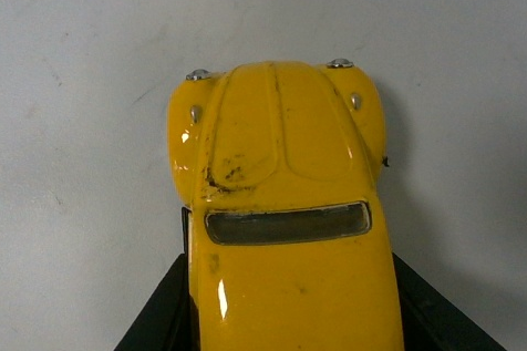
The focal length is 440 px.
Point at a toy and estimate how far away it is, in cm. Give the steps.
Position in the image: (285, 233)
Edges: (188, 257), (389, 242)
Size in the image = √((389 - 188)² + (257 - 242)²) = 202 px
True size ≈ 3.6 cm
Distance = focal length · true size / size in the image = 440 · 3.6 / 202 = 7.8 cm
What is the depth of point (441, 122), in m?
0.117
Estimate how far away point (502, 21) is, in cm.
12.1
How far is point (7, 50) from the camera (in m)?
0.121
